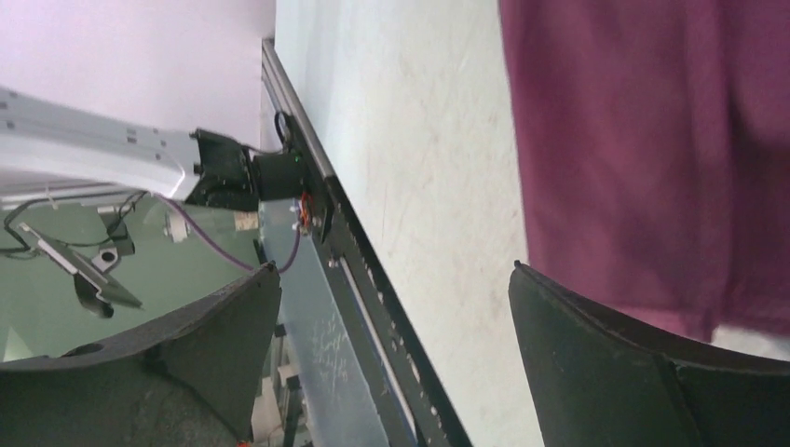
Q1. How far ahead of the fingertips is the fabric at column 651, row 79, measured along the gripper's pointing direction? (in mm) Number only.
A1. 41

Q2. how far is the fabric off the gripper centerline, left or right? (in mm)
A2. 87 right

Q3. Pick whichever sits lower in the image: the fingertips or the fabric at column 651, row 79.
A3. the fingertips

